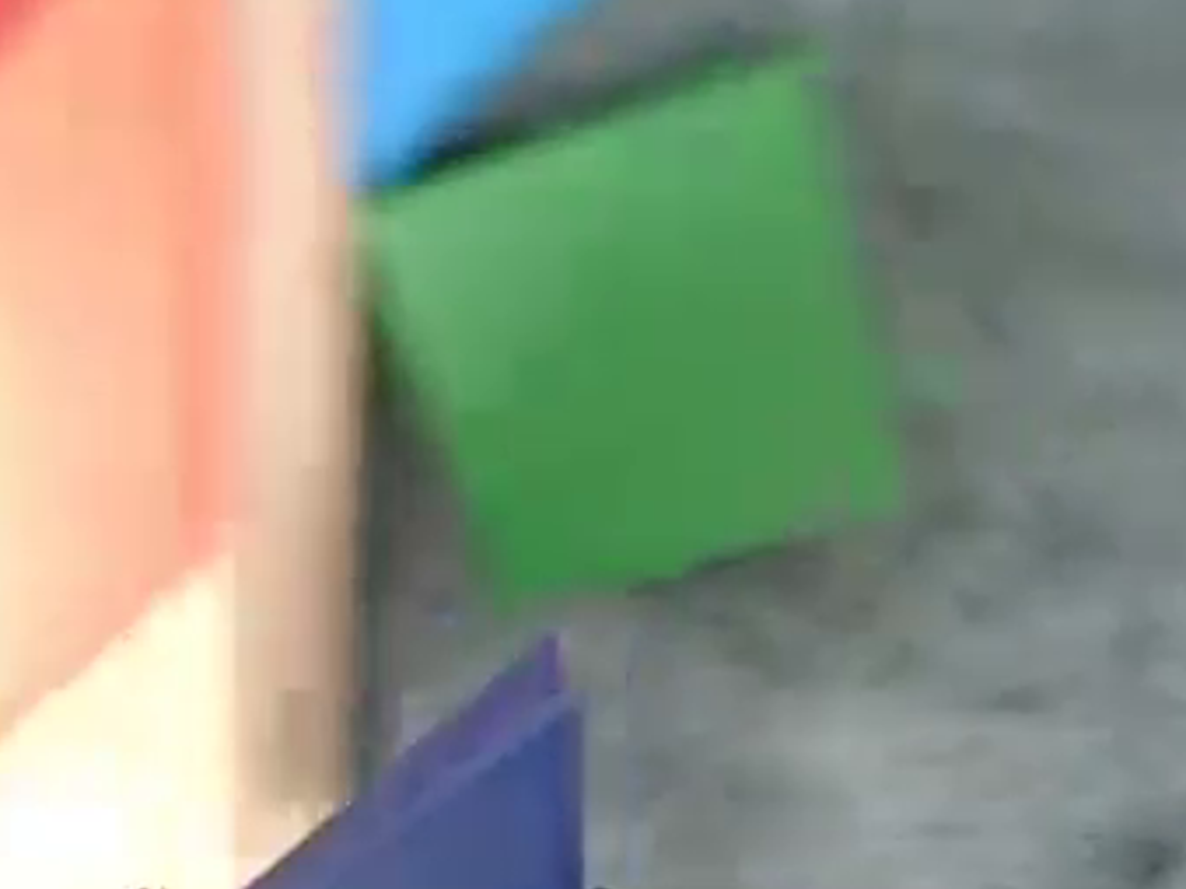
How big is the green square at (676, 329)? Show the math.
Actual size ≈ 3.5 cm
Edge pixels: (420, 403), (857, 277)
Size in the image = sqrt((857 - 420)^2 + (403 - 277)^2) = 455 px
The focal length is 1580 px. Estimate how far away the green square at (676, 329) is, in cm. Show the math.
Depth = focal length * actual size / size in the image = 1580 * 3.5 / 455 = 12.2 cm
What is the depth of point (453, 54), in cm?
11.7
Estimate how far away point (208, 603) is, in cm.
14.2
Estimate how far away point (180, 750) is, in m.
0.149
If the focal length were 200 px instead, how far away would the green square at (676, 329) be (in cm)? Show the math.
Depth = focal length * actual size / size in the image = 200 * 3.5 / 455 = 1.5 cm
